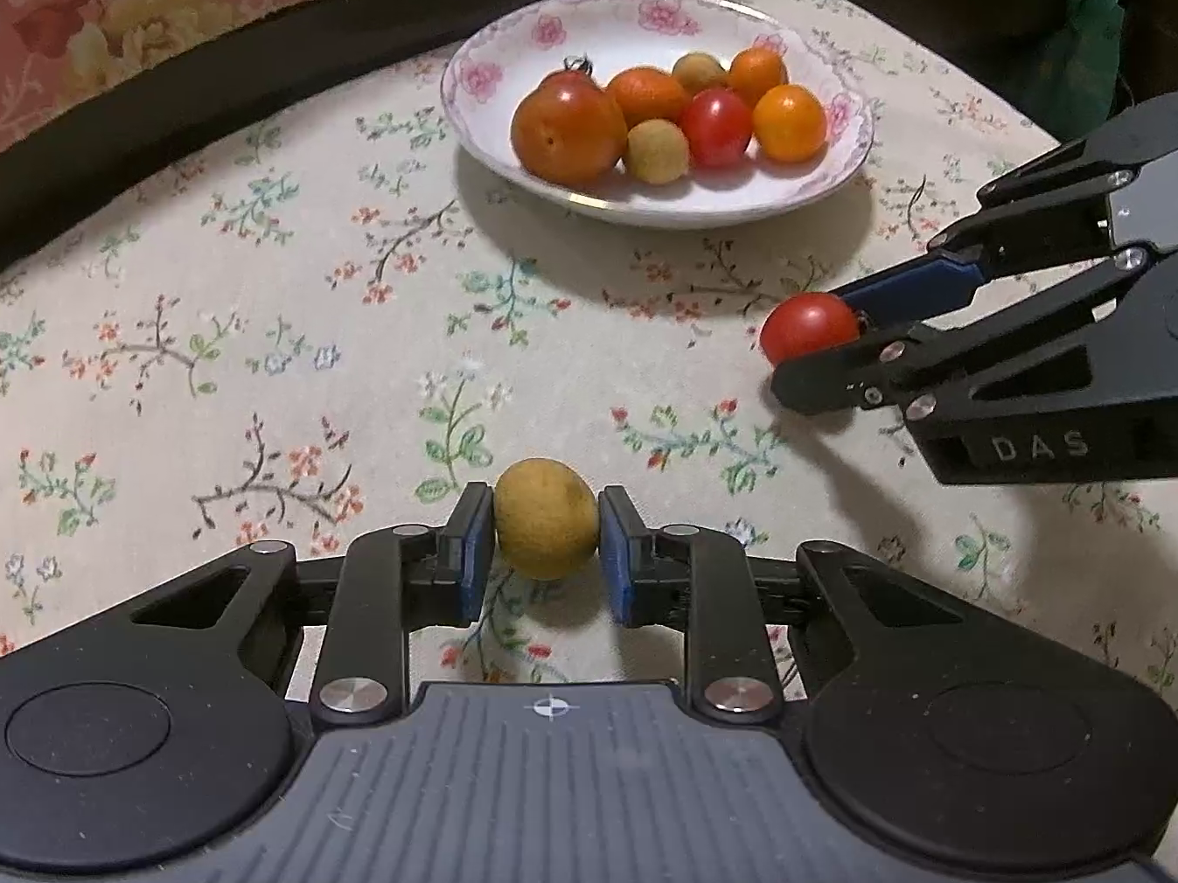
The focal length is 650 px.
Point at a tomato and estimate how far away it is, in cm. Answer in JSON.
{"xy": [808, 329], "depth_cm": 18.0}
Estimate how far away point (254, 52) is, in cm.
28.0
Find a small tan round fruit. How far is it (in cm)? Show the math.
Location: (546, 517)
Edges: (547, 458), (547, 580)
Apparent span = 580 − 458 = 122 px
Physical span ≈ 2.8 cm
Depth = focal length × physical span ÷ apparent span = 650 × 2.8 ÷ 122 = 14.9 cm
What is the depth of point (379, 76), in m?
0.315
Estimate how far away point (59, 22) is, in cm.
21.5
